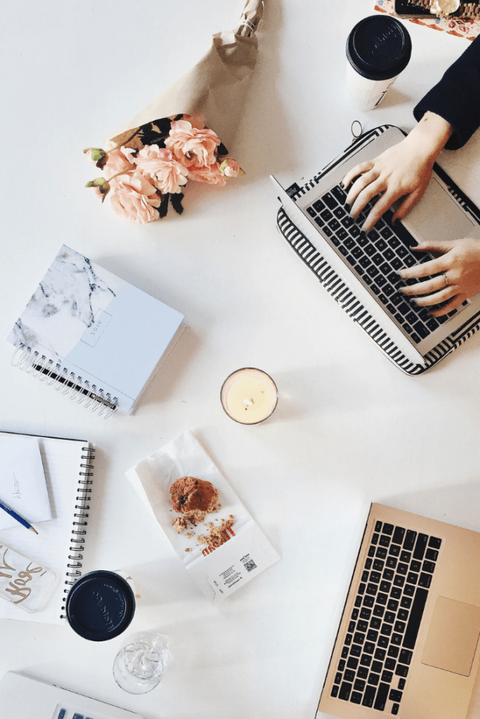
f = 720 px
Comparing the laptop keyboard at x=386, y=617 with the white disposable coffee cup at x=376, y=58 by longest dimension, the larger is the laptop keyboard.
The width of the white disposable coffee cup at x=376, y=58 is 8.1 cm.
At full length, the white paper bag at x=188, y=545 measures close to 23.1 cm.
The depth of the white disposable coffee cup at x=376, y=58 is 94.1 cm.
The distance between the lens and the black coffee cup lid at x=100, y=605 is 98.5 cm.
